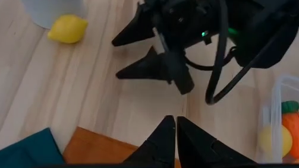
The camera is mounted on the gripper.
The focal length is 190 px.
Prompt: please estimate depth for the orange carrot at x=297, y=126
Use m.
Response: 0.280 metres

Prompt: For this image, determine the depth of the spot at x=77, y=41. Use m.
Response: 0.339 metres

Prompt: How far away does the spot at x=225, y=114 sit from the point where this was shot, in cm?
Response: 31.8 centimetres

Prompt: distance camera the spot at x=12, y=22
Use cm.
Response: 33.6 centimetres

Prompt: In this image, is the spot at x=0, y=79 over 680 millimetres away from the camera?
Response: no

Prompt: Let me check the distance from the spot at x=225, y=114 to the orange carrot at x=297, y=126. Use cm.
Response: 10.7 centimetres

